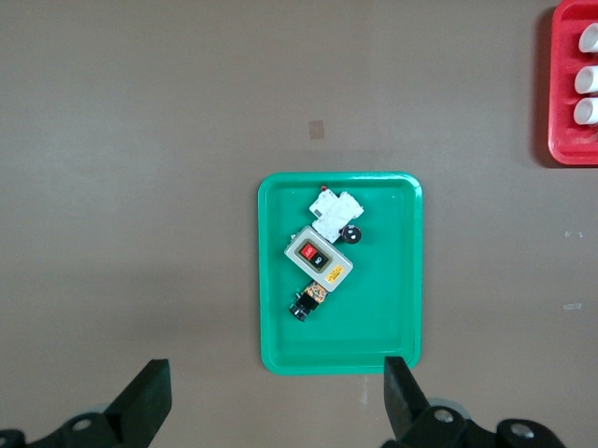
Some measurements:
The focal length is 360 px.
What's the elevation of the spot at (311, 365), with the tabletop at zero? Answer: 24 millimeters
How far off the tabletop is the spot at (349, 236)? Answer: 48 millimeters
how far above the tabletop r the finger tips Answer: 444 millimeters
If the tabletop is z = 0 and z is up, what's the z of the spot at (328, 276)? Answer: 53 millimeters
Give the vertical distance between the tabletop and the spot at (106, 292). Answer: 0 millimeters
